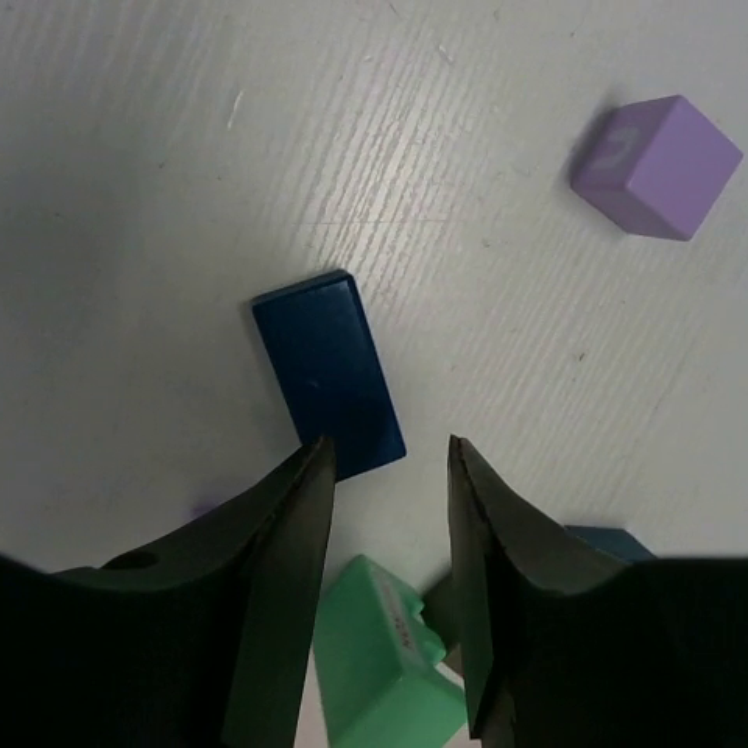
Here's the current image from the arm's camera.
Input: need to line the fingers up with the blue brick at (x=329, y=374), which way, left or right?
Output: left
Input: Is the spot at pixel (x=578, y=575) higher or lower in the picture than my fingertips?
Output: lower
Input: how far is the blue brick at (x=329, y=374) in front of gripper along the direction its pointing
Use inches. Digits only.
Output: 1.3
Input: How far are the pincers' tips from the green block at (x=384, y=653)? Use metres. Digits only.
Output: 0.061
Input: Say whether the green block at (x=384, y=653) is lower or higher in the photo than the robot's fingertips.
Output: lower
